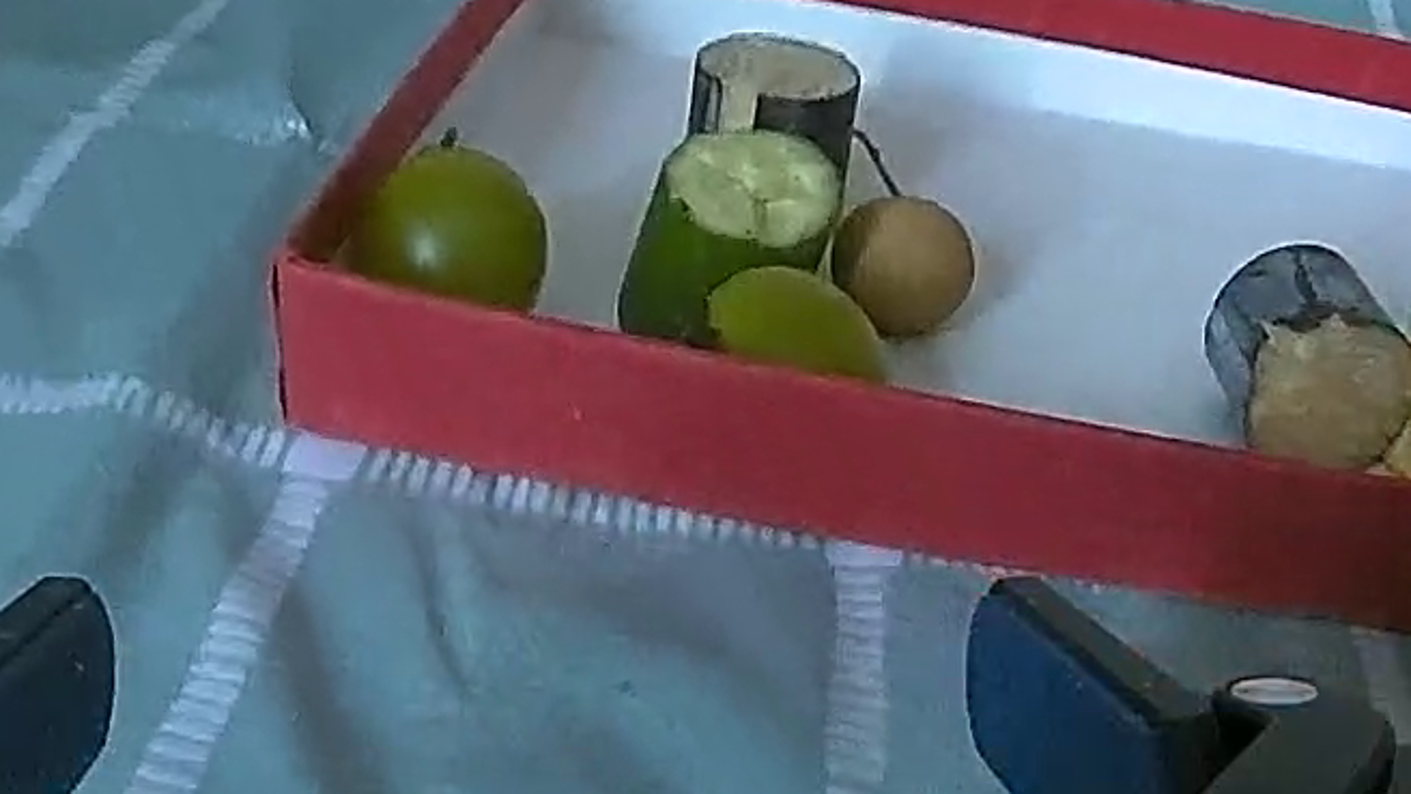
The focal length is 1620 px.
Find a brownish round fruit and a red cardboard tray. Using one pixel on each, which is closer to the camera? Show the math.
Brownish round fruit: pixel (900, 254), depth ≈ 29.8 cm
Red cardboard tray: pixel (1115, 138), depth ≈ 38.8 cm
Comparison: 29.8 < 38.8
Answer: brownish round fruit
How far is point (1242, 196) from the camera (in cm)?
36.6
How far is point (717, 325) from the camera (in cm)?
25.8
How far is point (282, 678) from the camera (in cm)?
22.3
